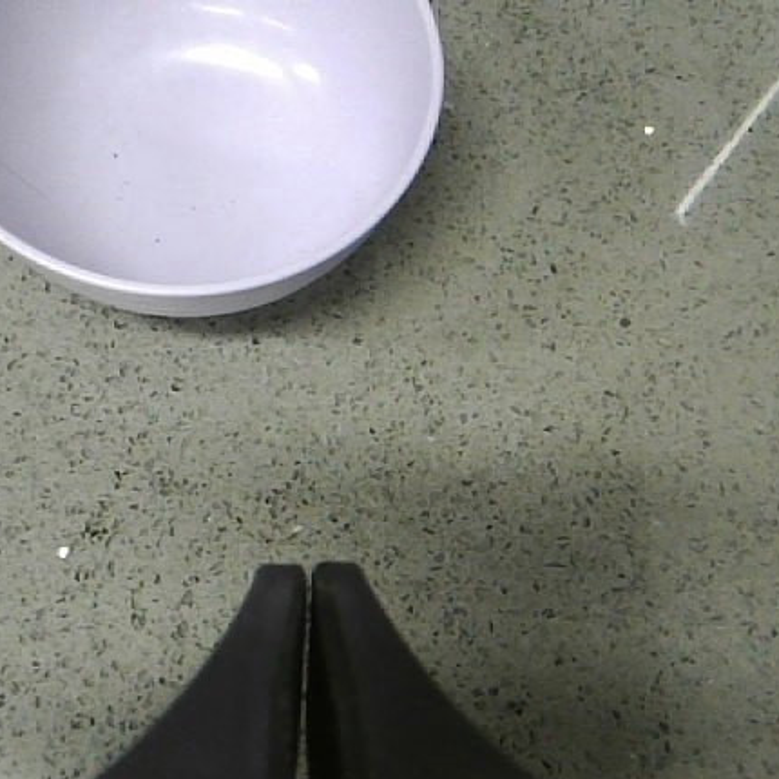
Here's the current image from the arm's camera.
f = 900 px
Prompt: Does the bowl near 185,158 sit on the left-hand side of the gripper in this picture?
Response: Yes

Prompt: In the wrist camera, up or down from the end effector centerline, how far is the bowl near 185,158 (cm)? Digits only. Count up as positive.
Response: 4.3

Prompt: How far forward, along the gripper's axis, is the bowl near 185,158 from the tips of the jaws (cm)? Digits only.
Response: 18.0

